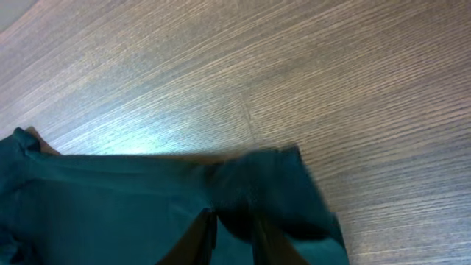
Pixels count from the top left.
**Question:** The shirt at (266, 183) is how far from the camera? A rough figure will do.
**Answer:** Depth: 0.22 m.

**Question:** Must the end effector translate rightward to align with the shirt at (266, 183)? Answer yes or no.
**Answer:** yes

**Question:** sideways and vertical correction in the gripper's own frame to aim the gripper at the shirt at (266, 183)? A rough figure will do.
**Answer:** The gripper should go 0.03 m right and 0.06 m down.

